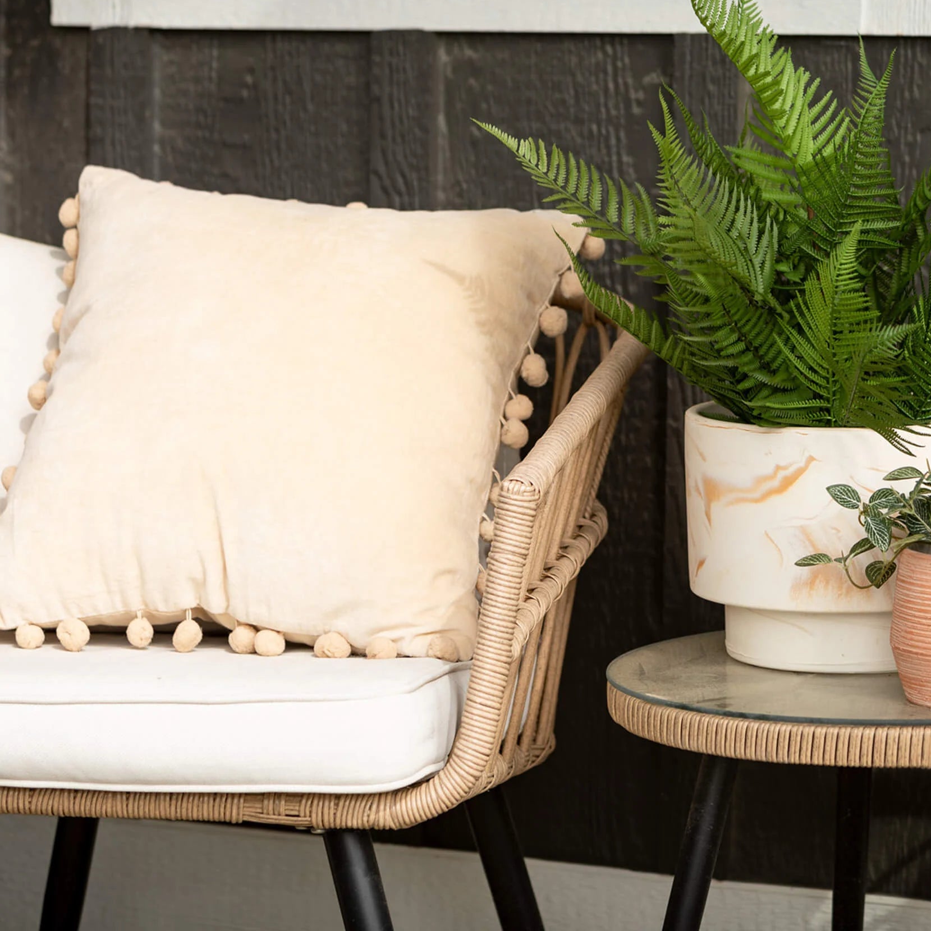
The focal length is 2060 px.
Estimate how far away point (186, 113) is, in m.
2.145
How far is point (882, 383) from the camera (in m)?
1.500
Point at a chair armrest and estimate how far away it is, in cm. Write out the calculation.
Location: (536, 586)
Edges: (469, 795), (624, 334)
Size in the image = sqrt((624 - 469)^2 + (795 - 334)^2) = 486 px
Real size ≈ 38.3 cm
Distance = focal length * real size / size in the image = 2060 * 38.3 / 486 = 162.3 cm
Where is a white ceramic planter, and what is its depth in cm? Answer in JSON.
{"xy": [800, 520], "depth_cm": 152.4}
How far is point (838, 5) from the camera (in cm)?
194.9
